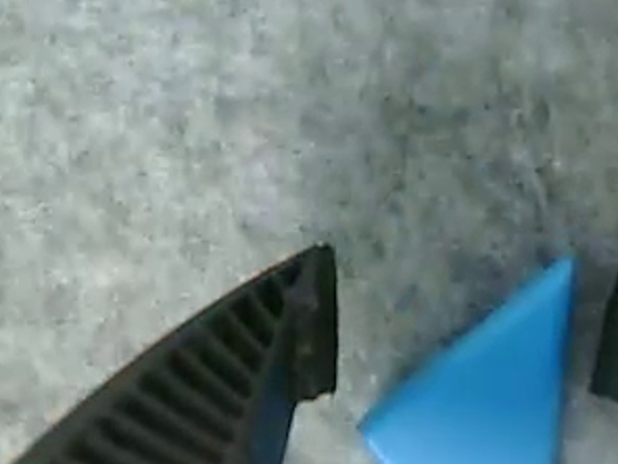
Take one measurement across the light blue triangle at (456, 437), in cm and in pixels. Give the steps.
Actual size ≈ 2.5 cm
Edge pixels: (361, 429), (561, 446)
Size in pixels = √((561 - 361)² + (446 - 429)²) = 201 px
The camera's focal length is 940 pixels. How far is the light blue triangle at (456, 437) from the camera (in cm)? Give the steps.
Depth = focal length × actual size / size in pixels = 940 × 2.5 / 201 = 11.7 cm
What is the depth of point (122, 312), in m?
0.136
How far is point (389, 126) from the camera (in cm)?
12.8
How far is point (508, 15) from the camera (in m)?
0.124
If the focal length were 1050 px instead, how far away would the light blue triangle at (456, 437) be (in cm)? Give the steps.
Depth = focal length × actual size / size in pixels = 1050 × 2.5 / 201 = 13.1 cm
